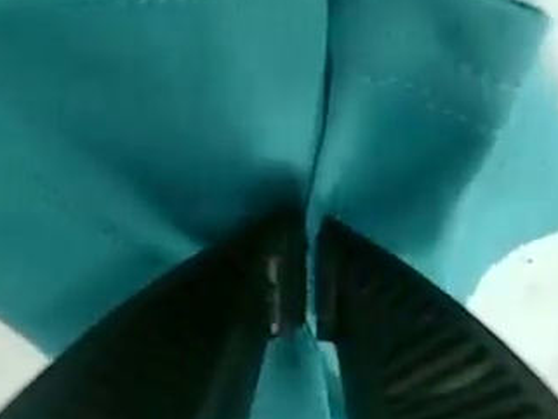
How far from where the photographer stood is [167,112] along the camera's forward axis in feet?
0.428

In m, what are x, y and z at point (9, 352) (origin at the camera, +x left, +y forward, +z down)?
(0.054, 0.167, 0.028)

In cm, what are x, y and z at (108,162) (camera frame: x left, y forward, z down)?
(2.9, 13.8, -0.8)

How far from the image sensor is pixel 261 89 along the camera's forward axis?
12.6 cm

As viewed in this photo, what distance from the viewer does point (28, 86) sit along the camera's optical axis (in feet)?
0.431

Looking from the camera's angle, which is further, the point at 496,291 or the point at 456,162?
the point at 496,291

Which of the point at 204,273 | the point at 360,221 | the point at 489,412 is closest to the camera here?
the point at 489,412

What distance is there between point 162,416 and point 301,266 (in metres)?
0.047

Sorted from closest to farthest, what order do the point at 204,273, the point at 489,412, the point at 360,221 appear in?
1. the point at 489,412
2. the point at 204,273
3. the point at 360,221

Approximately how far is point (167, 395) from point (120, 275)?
0.189 ft

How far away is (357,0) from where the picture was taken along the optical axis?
0.118 metres

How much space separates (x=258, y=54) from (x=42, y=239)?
0.054 m

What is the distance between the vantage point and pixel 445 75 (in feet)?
0.400

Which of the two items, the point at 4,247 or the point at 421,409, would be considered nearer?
the point at 421,409

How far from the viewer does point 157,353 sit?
0.332 feet

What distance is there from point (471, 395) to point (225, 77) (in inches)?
2.46

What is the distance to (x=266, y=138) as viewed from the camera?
0.427 ft

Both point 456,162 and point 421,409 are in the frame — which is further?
point 456,162

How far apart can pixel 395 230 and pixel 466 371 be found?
45 millimetres

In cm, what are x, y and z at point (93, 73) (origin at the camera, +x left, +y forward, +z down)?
(3.0, 12.9, -2.2)

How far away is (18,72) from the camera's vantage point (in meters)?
0.130

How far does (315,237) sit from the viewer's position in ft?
0.450
